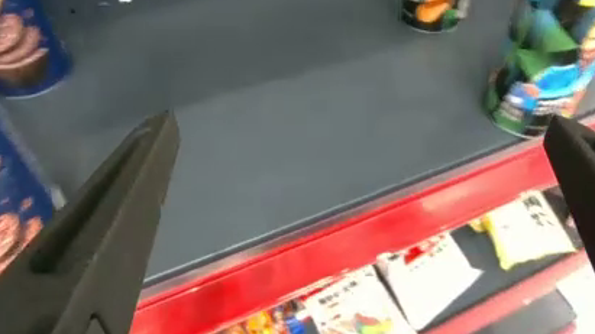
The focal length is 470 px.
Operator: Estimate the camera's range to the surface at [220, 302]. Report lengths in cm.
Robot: 29.5
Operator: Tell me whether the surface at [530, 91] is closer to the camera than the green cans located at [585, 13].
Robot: No
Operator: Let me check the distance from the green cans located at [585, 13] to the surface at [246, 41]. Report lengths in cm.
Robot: 27.3
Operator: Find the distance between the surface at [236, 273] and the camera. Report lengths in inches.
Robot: 11.4
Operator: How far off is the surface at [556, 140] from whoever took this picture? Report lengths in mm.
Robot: 117
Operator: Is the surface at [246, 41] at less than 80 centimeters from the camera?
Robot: Yes
